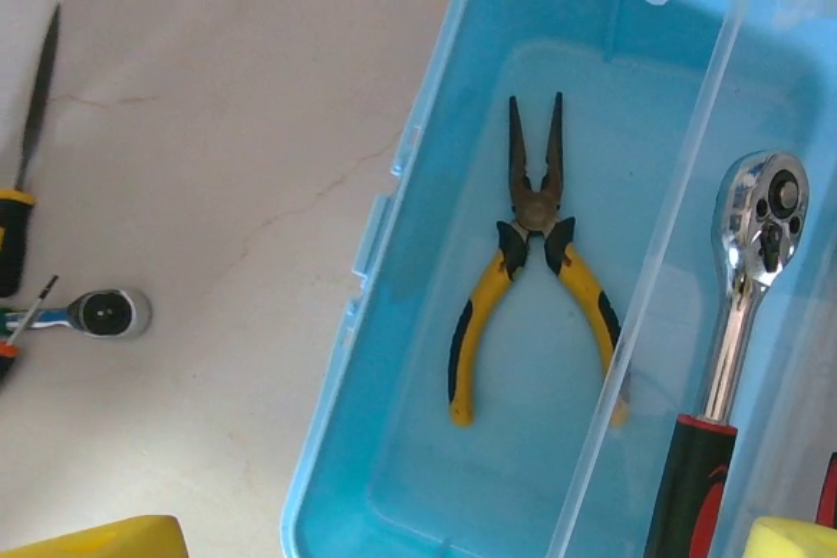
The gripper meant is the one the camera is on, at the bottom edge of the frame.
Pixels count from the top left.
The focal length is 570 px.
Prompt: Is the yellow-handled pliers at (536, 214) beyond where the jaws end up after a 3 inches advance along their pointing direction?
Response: yes

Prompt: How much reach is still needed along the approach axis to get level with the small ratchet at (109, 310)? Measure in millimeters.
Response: 202 millimeters

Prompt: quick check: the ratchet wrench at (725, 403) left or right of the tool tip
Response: right

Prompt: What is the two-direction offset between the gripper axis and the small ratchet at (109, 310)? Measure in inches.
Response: 7.4 inches to the left / 1.8 inches down

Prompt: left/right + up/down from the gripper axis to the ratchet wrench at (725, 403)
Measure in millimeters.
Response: 79 millimeters to the right / 20 millimeters down

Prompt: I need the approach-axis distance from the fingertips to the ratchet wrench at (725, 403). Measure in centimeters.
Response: 7.6 centimeters

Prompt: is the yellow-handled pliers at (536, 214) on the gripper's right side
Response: yes

